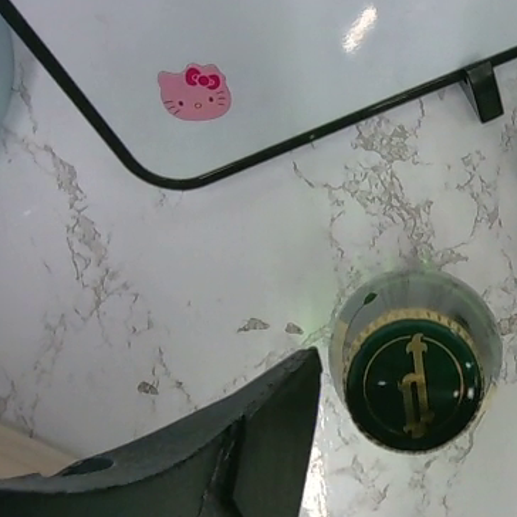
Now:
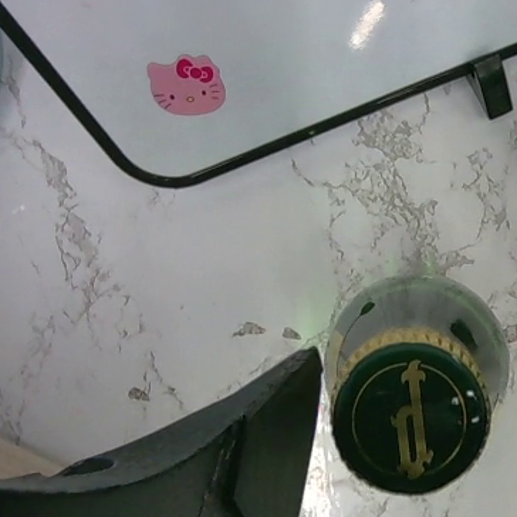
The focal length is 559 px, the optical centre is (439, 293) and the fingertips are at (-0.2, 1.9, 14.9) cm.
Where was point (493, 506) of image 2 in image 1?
[488, 492]
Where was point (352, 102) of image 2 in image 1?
[351, 108]
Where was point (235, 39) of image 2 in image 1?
[239, 47]
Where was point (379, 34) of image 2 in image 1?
[373, 40]
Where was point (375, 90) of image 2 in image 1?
[372, 95]
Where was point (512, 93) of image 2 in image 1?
[502, 97]
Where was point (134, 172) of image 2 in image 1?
[143, 174]
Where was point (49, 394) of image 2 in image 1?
[61, 388]
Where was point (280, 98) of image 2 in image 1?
[281, 104]
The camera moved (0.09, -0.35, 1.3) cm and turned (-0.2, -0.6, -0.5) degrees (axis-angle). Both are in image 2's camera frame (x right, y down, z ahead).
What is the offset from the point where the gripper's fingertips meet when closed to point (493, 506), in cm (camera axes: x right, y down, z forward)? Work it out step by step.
In image 1: (488, 492)
Lens distortion: small
With the camera's turn undone = (488, 492) rotated by (0.2, 0.6, 0.5) degrees = (492, 490)
Parallax in y = 490 - 506 = -16 px
Pixels from centre = 490 - 293 = 197 px
Depth = (focal length × move down - pixels from centre × move ahead) / parallax = (559 × (-0.35) - 197 × 1.3) / (-16) = (-195.65 - 256.1) / (-16) = -451.75 / (-16) = 28.2 cm
Right of the camera = (x - centre x) × depth / focal length = (493 - 439) × 28.2 / 559 = 2.7 cm
Down from the camera = (y - centre y) × depth / focal length = (506 - 293) × 28.2 / 559 = 10.7 cm
Offset = (right, down, depth) - fingertips = (2.7, 10.7, 28.2) - (-0.2, 1.9, 14.9) = (2.9, 8.8, 13.3) cm
Between the fingers? no
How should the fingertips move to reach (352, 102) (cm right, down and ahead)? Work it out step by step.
In image 1: (351, 108)
Lens distortion: small
With the camera's turn undone = (351, 108) rotated by (0.2, 0.6, 0.5) degrees = (359, 105)
Parallax in x = 359 - 352 = 7 px, too small to triangulate
Depth ≈ 25.5 cm
Right of the camera = (x - centre x) × depth / focal length = (352 - 439) × 25.5 / 559 = -4.0 cm
Down from the camera = (y - centre y) × depth / focal length = (102 - 293) × 25.5 / 559 = -8.7 cm
Offset = (right, down, depth) - fingertips = (-4.0, -8.7, 25.5) - (-0.2, 1.9, 14.9) = (-3.8, -10.6, 10.6) cm
Between the fingers? no
